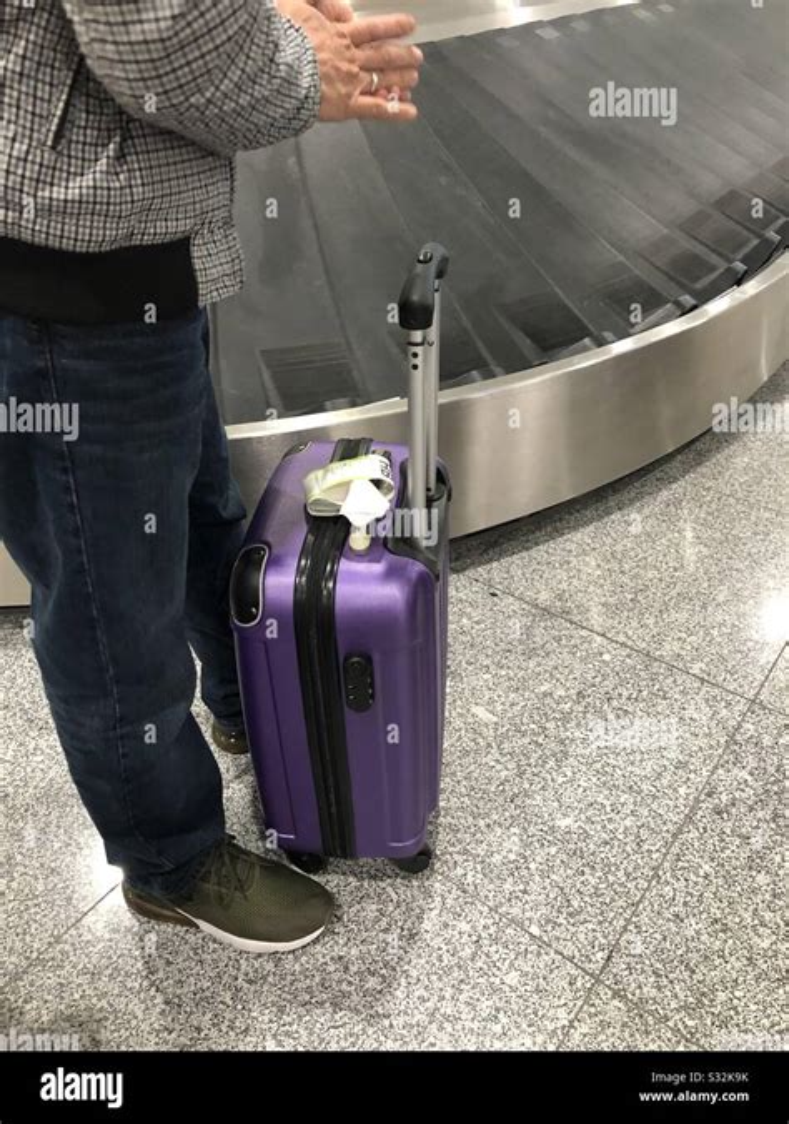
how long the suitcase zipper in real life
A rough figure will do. 0.5 metres.
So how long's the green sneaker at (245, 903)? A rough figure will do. 0.3 metres.
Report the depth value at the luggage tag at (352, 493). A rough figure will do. 1.8 metres.
